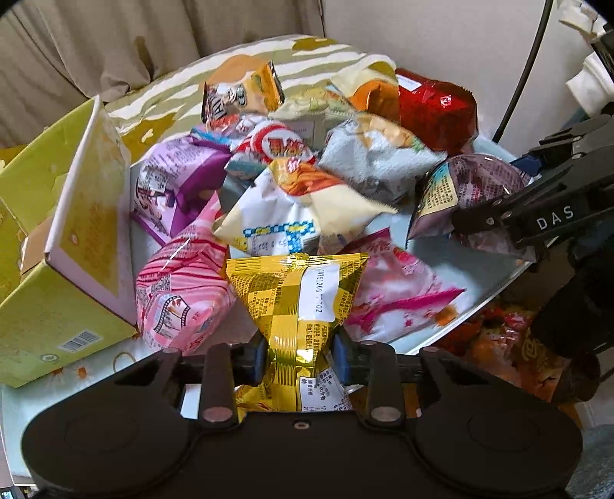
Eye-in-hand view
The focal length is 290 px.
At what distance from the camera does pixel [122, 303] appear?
around 21.1 centimetres
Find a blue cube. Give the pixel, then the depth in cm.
not found
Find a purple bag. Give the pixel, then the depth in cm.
[173, 180], 21.2 centimetres
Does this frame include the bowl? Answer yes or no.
no
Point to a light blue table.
[480, 276]
